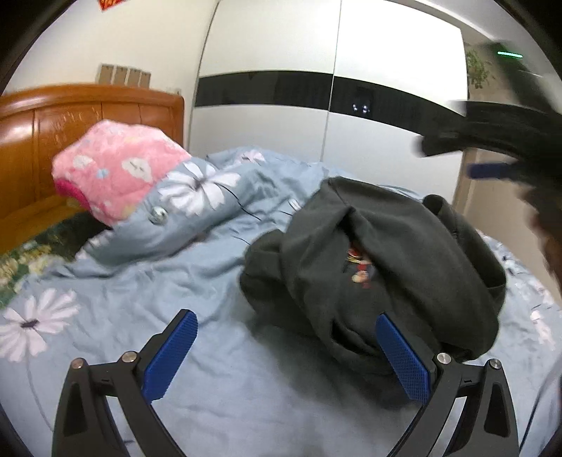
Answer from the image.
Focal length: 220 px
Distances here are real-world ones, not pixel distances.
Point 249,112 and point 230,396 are 1.550 m apart.
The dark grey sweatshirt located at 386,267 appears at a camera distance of 0.181 m.
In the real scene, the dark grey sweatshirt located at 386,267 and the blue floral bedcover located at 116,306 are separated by 0.361 m, point to point.
